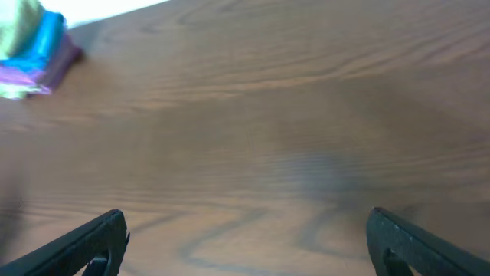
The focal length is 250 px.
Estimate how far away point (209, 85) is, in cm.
41.3
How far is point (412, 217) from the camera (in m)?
0.24
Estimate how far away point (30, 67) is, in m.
0.50
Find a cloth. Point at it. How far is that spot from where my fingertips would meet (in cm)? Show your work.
Where the fingertips would meet: pixel (242, 228), depth ≈ 9.5 cm
Cloth: pixel (29, 60), depth ≈ 49.4 cm
Ahead = object depth - fingertip depth = 49.4 - 9.5 = 39.9 cm
Right of the fingertips ≈ -42.8 cm
Down from the fingertips ≈ -18.7 cm
Total distance = √(ahead² + right² + down²) = √(39.9² + (-42.8)² + (-18.7)²) = 61.4 cm
